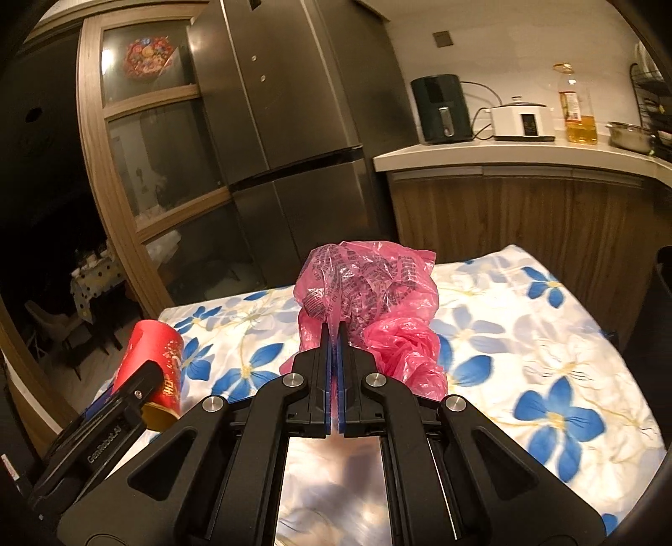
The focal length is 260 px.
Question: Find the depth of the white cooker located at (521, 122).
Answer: about 59.5 centimetres

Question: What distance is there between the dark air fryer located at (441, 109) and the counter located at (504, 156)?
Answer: about 39.5 centimetres

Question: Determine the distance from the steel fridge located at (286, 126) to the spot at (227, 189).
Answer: about 56.0 centimetres

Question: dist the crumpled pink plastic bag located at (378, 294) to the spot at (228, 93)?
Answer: about 107.9 centimetres

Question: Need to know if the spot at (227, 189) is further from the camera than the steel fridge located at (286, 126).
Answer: yes

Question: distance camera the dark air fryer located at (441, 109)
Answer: about 78.2 centimetres

